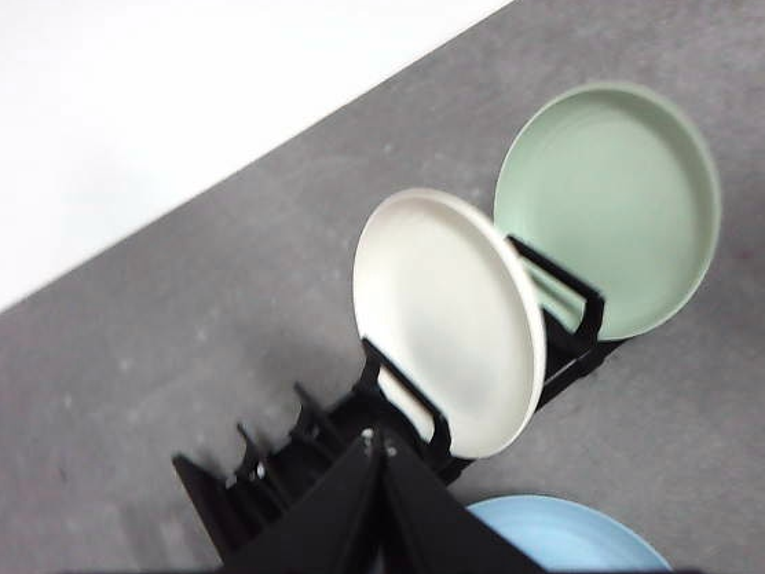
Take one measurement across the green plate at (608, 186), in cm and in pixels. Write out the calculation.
Real size: about 18.7 cm
Opposite edges: (538, 113), (697, 285)
Size in pixels = sqrt((697 - 538)^2 + (285 - 113)^2) = 234 px
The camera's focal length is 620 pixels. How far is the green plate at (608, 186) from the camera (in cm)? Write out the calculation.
Depth = focal length * real size / size in pixels = 620 * 18.7 / 234 = 49.5 cm
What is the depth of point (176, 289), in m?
0.717
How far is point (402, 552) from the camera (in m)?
0.093
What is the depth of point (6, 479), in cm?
59.8
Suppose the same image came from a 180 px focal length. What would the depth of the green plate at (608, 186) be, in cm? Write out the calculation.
Depth = focal length * real size / size in pixels = 180 * 18.7 / 234 = 14.4 cm
